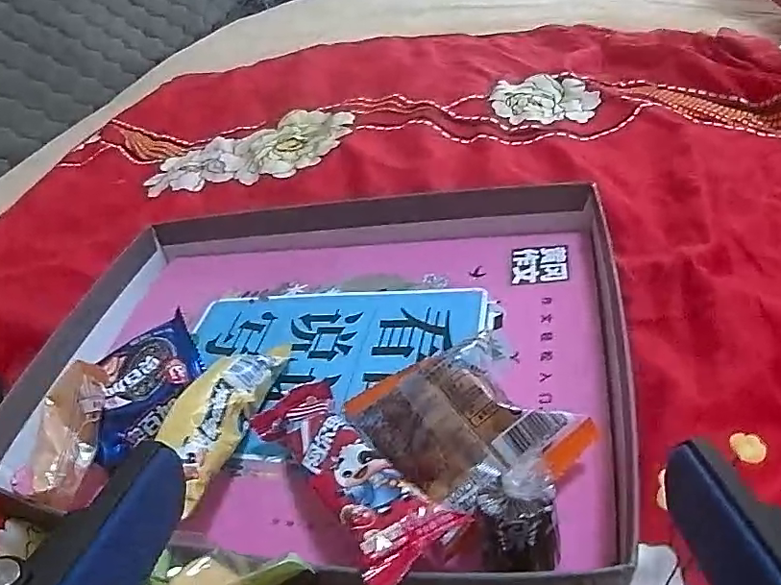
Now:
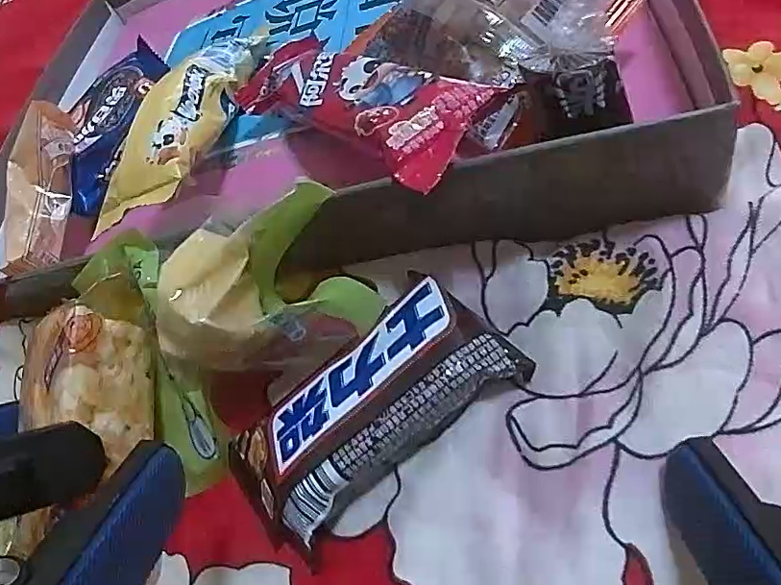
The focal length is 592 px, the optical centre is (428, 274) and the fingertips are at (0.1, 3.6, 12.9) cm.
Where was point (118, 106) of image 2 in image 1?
[149, 378]
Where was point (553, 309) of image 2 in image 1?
out of view
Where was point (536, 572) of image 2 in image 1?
out of view
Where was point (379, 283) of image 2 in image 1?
out of view
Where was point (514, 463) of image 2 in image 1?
out of view
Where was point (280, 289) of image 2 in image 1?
out of view
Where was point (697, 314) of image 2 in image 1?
out of view
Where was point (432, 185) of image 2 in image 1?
out of view
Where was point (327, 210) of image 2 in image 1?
[307, 573]
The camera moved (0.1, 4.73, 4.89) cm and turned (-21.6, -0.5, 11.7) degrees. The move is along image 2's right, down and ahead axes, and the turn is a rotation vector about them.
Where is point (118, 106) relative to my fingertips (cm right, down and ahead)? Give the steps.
In image 1: (149, 378)
Lens distortion: too large to triangulate
Depth ≈ 21.7 cm
Right of the camera ≈ -13.0 cm
Down from the camera ≈ -7.1 cm
Offset = (right, down, depth) - fingertips = (-13.0, -7.1, 21.7) - (0.1, 3.6, 12.9) = (-13.1, -10.7, 8.8) cm
Between the fingers? no
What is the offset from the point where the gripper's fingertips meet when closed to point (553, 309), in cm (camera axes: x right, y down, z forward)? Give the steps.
In image 1: out of view, so can't triangulate
Depth ≈ 14.0 cm
Right of the camera = (x - centre x) * depth / focal length = (553 - 428) * 14.0 / 592 = 3.0 cm
Down from the camera = (y - centre y) * depth / focal length = (309 - 274) * 14.0 / 592 = 0.8 cm
Offset = (right, down, depth) - fingertips = (3.0, 0.8, 14.0) - (0.1, 3.6, 12.9) = (2.9, -2.8, 1.1) cm
Between the fingers? no
